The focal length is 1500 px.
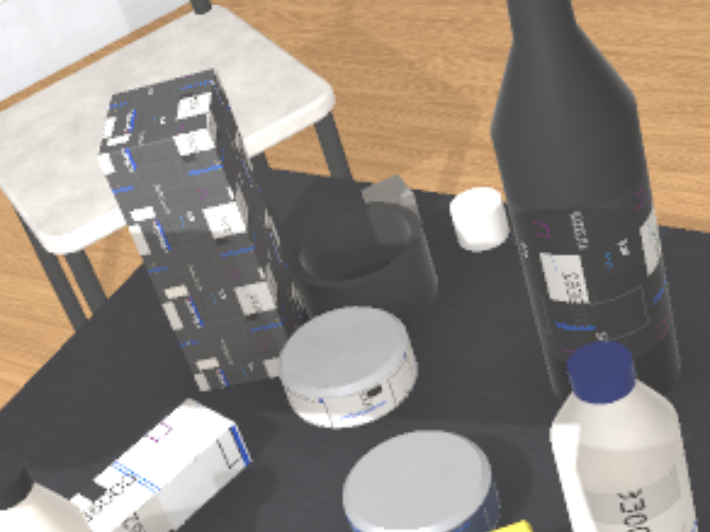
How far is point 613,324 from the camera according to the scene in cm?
85.0

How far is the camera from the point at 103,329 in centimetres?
109.6

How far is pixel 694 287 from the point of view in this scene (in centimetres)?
96.3

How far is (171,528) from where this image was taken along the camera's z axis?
0.904 meters

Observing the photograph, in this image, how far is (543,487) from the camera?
861mm

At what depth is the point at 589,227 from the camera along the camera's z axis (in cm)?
81.0

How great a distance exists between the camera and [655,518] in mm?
741

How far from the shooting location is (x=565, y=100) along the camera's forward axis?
776 mm

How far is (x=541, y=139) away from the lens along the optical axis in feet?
2.572
